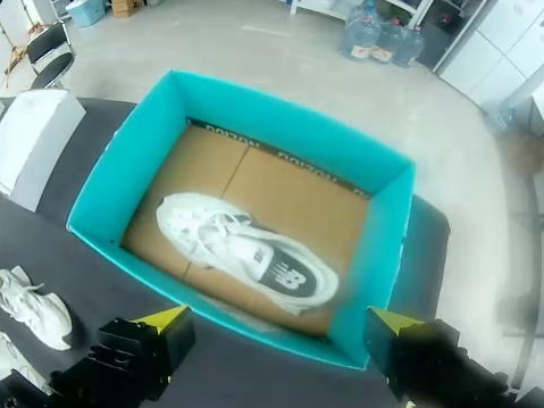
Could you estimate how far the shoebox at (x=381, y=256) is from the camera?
29.9 cm
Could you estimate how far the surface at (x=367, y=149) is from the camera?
32.2 cm
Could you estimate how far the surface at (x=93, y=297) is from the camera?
33.4 cm
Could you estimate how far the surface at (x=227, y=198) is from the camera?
41.5 cm
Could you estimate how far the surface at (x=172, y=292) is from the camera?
23.9 cm
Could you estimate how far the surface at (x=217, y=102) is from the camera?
36.5 cm
